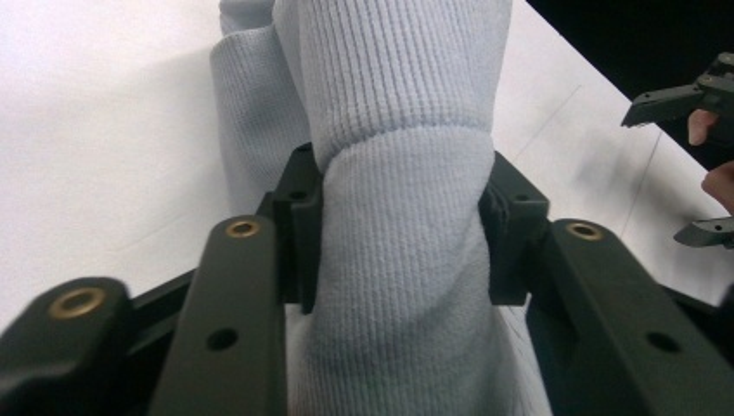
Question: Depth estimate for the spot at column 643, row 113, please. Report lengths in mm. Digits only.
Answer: 252

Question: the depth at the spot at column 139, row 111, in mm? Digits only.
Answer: 154

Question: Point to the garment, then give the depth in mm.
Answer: column 399, row 130, 75 millimetres

